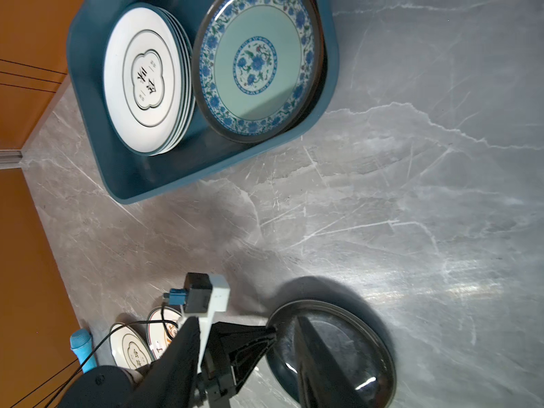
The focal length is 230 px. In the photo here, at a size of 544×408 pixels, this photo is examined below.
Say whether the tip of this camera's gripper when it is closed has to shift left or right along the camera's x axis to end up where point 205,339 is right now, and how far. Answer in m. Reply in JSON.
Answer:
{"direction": "left", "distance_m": 0.061}

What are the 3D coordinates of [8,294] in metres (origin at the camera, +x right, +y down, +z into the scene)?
(-0.719, 0.234, 0.552)

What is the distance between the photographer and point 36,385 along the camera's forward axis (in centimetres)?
57.0

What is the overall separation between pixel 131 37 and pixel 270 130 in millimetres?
248

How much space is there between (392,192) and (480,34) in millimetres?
129

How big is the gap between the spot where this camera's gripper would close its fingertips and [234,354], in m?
0.211

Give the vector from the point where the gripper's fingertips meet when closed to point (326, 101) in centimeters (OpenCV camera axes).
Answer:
(5.3, -12.1, 8.4)

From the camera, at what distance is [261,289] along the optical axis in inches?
13.07

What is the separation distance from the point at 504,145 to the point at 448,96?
55mm

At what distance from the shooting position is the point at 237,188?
0.313 metres

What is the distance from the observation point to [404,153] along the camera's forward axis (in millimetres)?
230

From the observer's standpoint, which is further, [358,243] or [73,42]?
[73,42]

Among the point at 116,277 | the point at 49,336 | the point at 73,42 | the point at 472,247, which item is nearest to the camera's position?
the point at 472,247

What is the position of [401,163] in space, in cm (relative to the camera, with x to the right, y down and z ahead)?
(12.1, -3.7, 23.3)

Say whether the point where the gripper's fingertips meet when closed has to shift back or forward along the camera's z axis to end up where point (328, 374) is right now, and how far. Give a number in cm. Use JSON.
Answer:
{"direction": "back", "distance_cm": 2.8}

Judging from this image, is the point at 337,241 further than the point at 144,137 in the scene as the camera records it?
No

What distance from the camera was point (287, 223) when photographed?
0.965 ft

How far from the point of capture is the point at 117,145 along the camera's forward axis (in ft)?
1.123

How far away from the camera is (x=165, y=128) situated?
0.296 m

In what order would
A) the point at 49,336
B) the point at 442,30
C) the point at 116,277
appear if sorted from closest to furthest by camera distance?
the point at 442,30
the point at 116,277
the point at 49,336

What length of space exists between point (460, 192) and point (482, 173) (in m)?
0.020

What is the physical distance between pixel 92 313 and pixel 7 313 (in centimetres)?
22.0

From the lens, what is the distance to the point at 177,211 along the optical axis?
1.216 feet

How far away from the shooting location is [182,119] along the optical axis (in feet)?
0.921

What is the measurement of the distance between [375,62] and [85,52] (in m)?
0.391

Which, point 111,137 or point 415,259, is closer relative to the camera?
point 415,259

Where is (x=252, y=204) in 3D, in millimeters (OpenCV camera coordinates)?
(-28, 0, 309)
